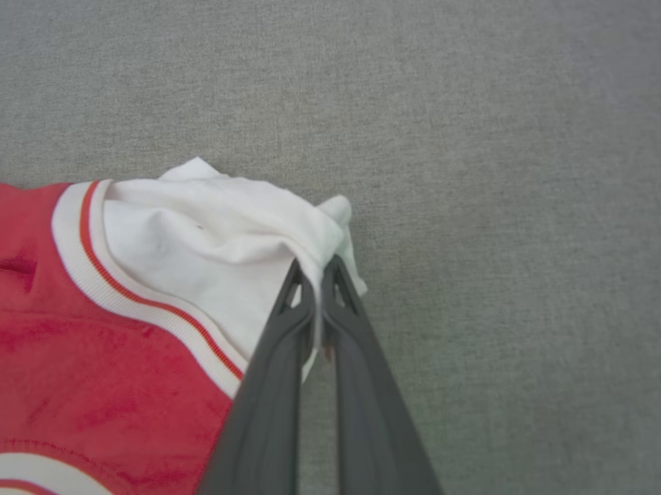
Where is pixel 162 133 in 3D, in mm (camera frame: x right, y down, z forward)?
(-88, -60, 171)

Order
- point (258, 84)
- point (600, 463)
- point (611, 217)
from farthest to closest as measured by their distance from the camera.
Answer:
1. point (258, 84)
2. point (611, 217)
3. point (600, 463)

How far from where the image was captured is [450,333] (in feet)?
0.472

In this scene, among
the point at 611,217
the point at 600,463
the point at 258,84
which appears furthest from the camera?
the point at 258,84

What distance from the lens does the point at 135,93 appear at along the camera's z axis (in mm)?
179

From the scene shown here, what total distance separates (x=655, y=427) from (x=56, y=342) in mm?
258

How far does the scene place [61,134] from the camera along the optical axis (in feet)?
0.571

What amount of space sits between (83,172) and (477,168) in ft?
0.651

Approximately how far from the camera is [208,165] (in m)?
0.158

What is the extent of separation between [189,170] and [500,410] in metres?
0.171

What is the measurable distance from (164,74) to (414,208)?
0.156 m

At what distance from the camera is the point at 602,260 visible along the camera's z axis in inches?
5.89

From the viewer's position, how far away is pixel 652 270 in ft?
0.487

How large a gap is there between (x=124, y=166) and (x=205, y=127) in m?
0.046

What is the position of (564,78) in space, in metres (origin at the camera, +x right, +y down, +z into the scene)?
(0.122, -0.088, 0.175)

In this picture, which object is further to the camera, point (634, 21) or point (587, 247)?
point (634, 21)

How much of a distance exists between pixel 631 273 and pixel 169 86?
9.61 inches

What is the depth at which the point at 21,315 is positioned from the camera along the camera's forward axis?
0.482 ft

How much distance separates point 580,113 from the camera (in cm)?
16.9

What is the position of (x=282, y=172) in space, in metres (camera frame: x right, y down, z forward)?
(-0.023, -0.037, 0.163)

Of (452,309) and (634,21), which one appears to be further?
(634,21)

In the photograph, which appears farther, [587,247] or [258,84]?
[258,84]

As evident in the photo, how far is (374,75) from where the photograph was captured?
0.177 meters
